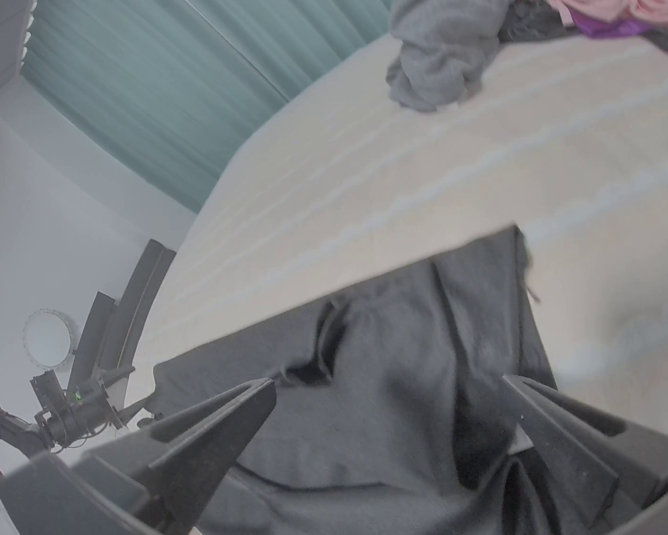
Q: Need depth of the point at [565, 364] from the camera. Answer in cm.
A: 7.7
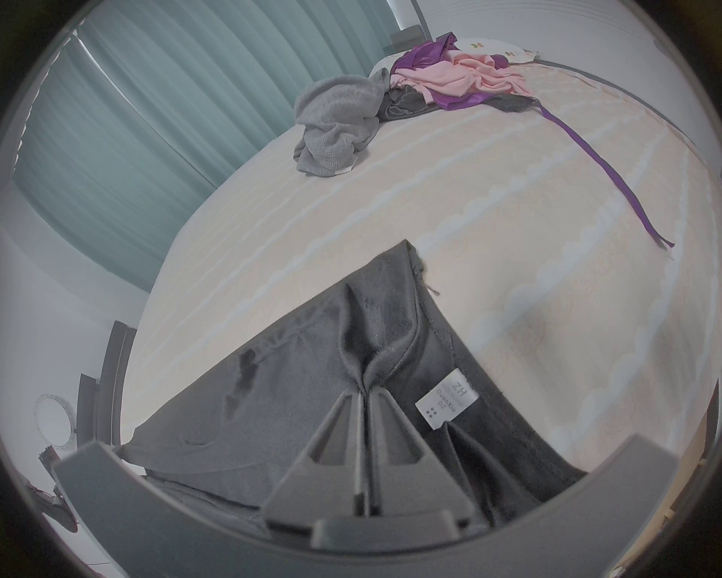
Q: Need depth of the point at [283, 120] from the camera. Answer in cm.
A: 98.7
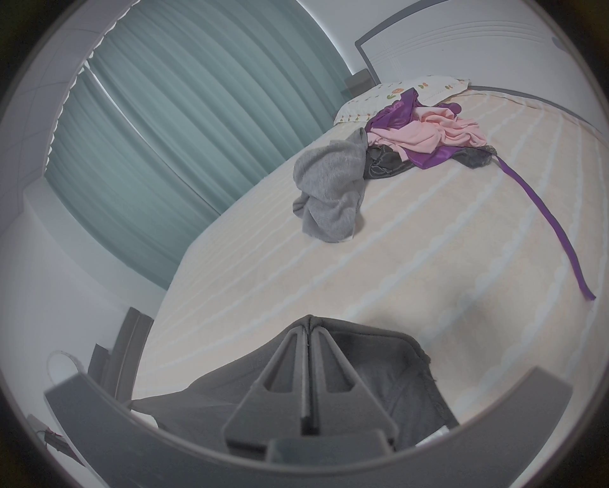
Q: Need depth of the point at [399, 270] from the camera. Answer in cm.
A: 19.0
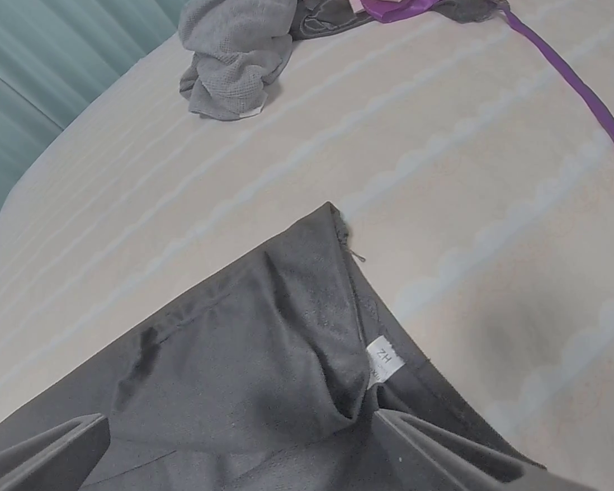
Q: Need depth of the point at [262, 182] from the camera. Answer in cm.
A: 24.9
